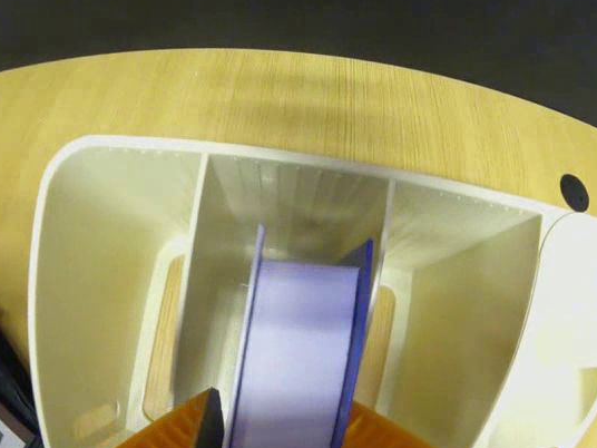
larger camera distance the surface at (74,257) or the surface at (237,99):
The surface at (237,99).
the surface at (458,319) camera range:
22 centimeters.
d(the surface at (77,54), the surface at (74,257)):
38 centimeters.
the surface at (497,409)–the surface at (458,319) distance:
9 centimeters.
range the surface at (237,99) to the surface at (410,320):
31 centimeters.
